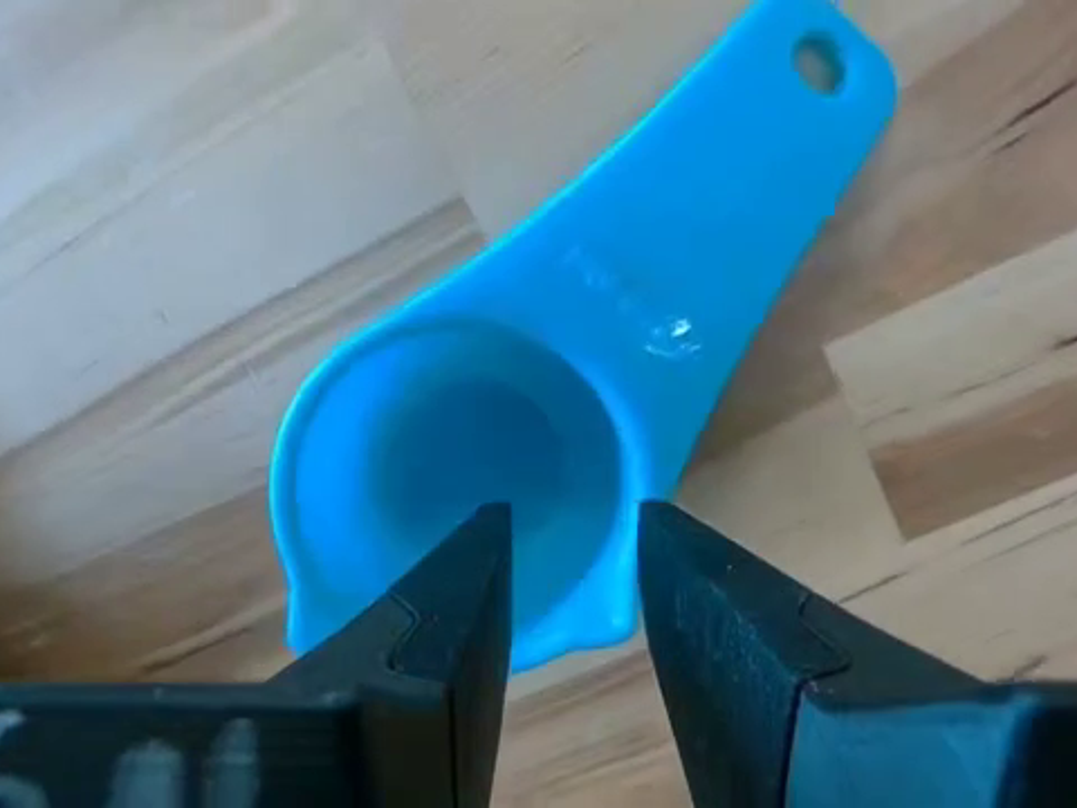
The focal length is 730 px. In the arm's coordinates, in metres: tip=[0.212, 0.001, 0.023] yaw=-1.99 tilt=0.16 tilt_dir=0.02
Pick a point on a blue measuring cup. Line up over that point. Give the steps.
Blue measuring cup: at (523, 393)
Where the gripper would land: (581, 496)
Gap right in the picture ≈ -0.010 m
Gap up in the picture ≈ 0.016 m
Picture right, in the arm's axes = (cos(yaw), sin(yaw)) = (cos(-1.99), sin(-1.99)) = (-0.407, -0.913)
Picture up, in the arm's axes = (-sin(yaw), cos(yaw)) = (0.913, -0.407)
Move = gap right × picture right + gap up × picture up = -0.010 × (-0.407, -0.913) + 0.016 × (0.913, -0.407) = (0.019, 0.003) m
New position = tip + move = (0.212, 0.001) + (0.019, 0.003) = (0.231, 0.004) m
Length of the move = √(0.019² + 0.003²) = 0.019 m
Lined up already (within 0.02 m)? 0.019 < 0.02, so yes
